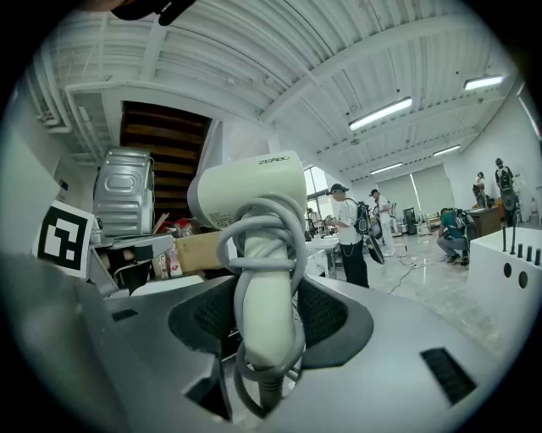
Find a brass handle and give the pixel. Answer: I don't see a brass handle.
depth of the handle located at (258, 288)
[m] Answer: 0.07 m.
